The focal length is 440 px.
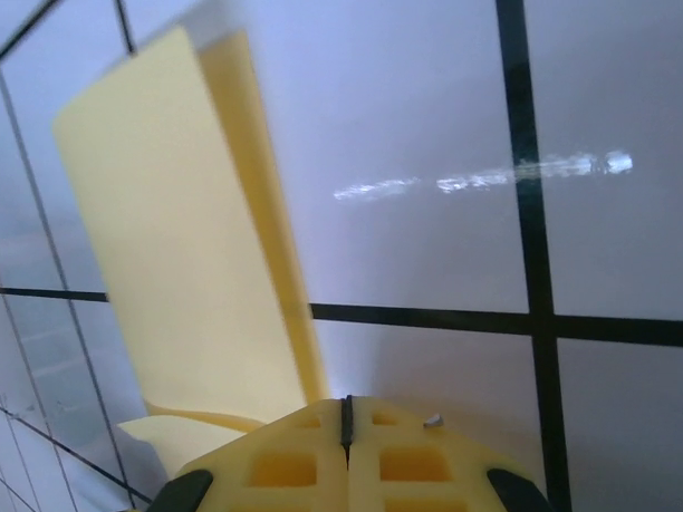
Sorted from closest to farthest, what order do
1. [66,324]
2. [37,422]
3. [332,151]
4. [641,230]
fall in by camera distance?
[641,230] → [332,151] → [66,324] → [37,422]

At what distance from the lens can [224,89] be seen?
103 mm

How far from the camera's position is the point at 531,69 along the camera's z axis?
6.4 cm

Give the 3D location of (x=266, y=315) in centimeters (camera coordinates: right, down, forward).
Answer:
(-2.0, 1.5, 11.4)

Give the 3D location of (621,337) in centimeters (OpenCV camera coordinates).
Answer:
(4.2, 1.2, 6.6)

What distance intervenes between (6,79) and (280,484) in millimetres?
196

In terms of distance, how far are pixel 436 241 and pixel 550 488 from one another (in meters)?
0.049

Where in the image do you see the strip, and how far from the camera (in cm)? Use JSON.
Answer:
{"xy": [182, 257], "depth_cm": 13.0}

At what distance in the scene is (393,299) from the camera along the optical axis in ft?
0.293

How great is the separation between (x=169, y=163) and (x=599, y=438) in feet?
0.386

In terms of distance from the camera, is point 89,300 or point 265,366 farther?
point 89,300

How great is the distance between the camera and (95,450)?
229mm

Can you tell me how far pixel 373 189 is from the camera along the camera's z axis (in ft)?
0.281

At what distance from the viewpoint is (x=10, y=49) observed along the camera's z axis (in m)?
0.167

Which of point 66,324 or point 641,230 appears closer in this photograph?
point 641,230

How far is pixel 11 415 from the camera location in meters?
0.328

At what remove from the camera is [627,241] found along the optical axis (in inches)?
2.46

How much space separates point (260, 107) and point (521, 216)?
0.060 metres
